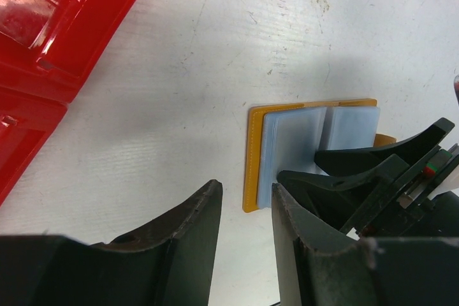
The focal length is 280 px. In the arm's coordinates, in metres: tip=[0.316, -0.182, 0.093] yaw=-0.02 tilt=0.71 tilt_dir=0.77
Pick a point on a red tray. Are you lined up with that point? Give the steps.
Red tray: at (48, 35)
Where the gripper would land if it went straight down: (193, 140)
Gap right in the image ~ -0.074 m
Gap up in the image ~ 0.077 m
Image right, in the arm's axes = (cos(yaw), sin(yaw)) = (cos(-0.02), sin(-0.02)) = (1.000, -0.020)
Image up, in the arm's axes = (-sin(yaw), cos(yaw)) = (0.020, 1.000)
Move = gap right * image right + gap up * image up = -0.074 * (1.000, -0.020) + 0.077 * (0.020, 1.000) = (-0.072, 0.078) m
Target = tip + move = (0.316, -0.182) + (-0.072, 0.078) = (0.244, -0.104) m
Length of the move = sqrt((-0.072)**2 + 0.078**2) = 0.106 m
Lined up (within 0.02 m)? 0.106 >= 0.02, so no
